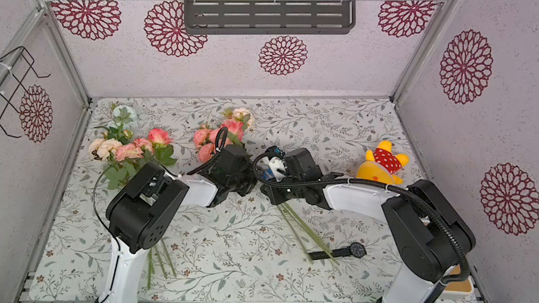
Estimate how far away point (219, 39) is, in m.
1.09
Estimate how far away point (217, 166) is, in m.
0.81
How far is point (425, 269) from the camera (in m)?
0.49
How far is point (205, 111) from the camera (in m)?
1.20
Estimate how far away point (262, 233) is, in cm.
91.1
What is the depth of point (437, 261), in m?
0.47
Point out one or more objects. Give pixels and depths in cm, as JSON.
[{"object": "yellow plush toy", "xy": [382, 165], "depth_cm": 97.1}, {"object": "black wristwatch", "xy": [357, 249], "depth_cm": 87.2}]
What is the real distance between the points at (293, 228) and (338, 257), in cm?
13.5
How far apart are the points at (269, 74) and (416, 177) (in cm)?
59.0
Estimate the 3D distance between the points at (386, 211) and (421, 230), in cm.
5.1
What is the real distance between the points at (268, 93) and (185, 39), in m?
0.38
